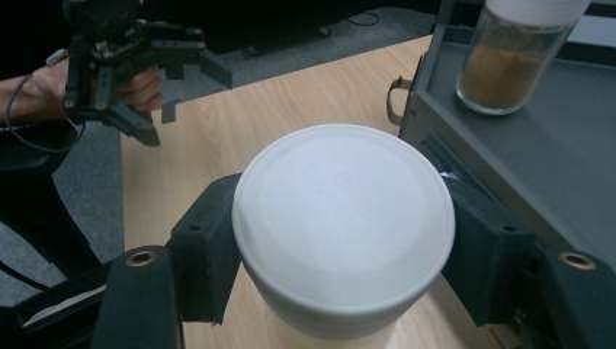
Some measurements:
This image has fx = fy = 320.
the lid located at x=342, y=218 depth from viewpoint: 8.1 cm
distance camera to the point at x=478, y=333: 30.0 cm
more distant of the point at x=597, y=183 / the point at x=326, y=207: The point at x=597, y=183
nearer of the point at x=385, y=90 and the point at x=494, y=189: The point at x=494, y=189
